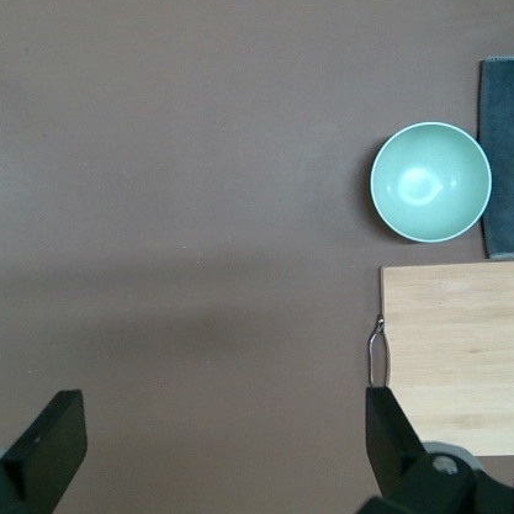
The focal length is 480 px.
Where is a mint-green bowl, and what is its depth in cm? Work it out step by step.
Pixel: (432, 170)
Edge pixels: (371, 182), (491, 182)
Apparent size = 491 - 371 = 120 px
Physical size: about 13.0 cm
Distance = focal length * physical size / apparent size = 480 * 13.0 / 120 = 52.0 cm
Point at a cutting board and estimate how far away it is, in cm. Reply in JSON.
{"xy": [489, 377], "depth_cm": 57.0}
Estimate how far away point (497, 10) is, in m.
0.568
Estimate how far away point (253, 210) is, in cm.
58.9
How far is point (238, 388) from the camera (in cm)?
59.8
